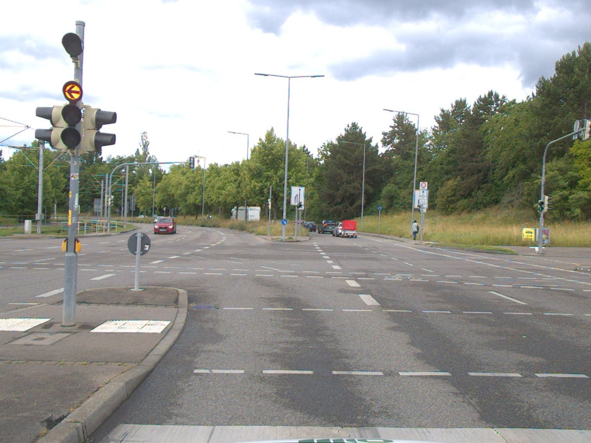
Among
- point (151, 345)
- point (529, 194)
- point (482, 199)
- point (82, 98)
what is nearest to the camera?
point (151, 345)

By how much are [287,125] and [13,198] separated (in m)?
43.1

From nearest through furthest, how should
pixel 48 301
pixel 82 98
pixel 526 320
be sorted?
pixel 82 98, pixel 526 320, pixel 48 301

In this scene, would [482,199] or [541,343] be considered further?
[482,199]

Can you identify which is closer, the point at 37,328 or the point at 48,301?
the point at 37,328

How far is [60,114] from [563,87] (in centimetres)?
5276

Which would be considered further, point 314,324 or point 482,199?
point 482,199

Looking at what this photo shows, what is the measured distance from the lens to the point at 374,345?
24.0 ft

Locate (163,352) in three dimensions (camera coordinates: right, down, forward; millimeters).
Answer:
(-1469, 1388, 6718)

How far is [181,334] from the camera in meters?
7.86

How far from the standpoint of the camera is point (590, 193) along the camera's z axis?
47076 mm

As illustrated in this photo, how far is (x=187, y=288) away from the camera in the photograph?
41.3 feet

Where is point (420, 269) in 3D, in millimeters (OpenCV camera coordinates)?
(4170, 1513, 19724)

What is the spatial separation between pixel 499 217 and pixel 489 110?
17.9m

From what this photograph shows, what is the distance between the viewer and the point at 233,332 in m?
8.06

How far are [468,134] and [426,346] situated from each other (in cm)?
6553

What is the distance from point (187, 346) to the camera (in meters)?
7.10

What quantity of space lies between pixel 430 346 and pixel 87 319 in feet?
15.7

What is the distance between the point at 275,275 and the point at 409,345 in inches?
354

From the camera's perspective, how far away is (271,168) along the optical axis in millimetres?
63023

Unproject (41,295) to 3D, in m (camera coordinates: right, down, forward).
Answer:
(-4.73, 1.32, 11.30)

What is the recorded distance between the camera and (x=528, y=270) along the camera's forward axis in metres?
19.9

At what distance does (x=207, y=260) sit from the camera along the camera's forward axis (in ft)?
72.4
